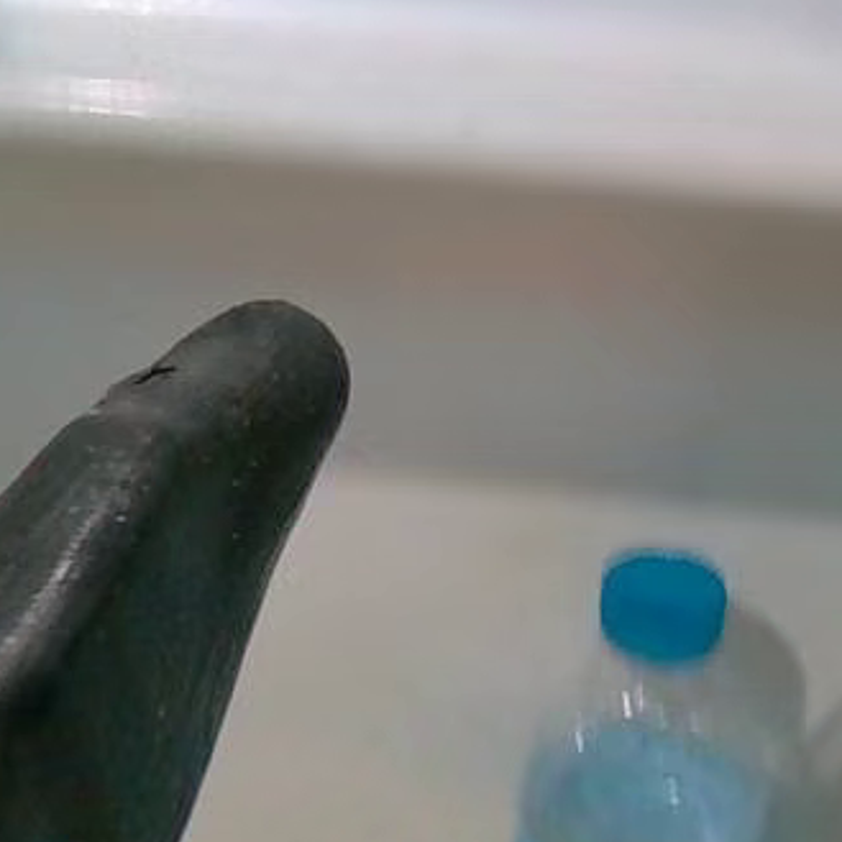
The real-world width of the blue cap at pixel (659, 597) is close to 1.0 inches.
